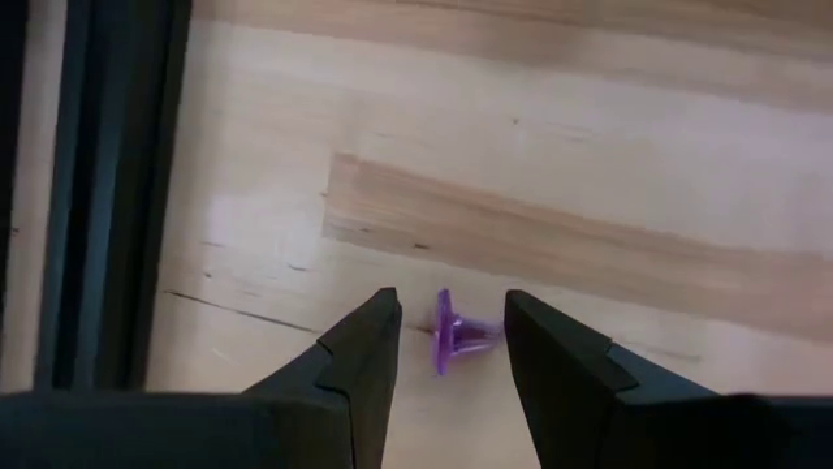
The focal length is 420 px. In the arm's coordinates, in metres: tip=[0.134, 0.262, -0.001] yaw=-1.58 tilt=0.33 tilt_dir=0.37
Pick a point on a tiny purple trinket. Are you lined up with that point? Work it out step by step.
Tiny purple trinket: pixel (464, 336)
Where the gripper would land: (459, 305)
Gap right in the image ≈ 0.001 m
Gap up in the image ≈ -0.010 m
Image right, in the arm's axes = (cos(yaw), sin(yaw)) = (cos(-1.58), sin(-1.58)) = (-0.009, -1.000)
Image up, in the arm's axes = (-sin(yaw), cos(yaw)) = (1.000, -0.009)
Move = gap right · image right + gap up · image up = 0.001 · (-0.009, -1.000) + (-0.010) · (1.000, -0.009) = (-0.010, -0.001) m
Goal = tip + move = (0.134, 0.262) + (-0.010, -0.001) = (0.124, 0.261) m
Distance to move = √((-0.010)² + (-0.001)²) = 0.010 m
Lined up (within 0.02 m)? 0.010 < 0.02, so yes
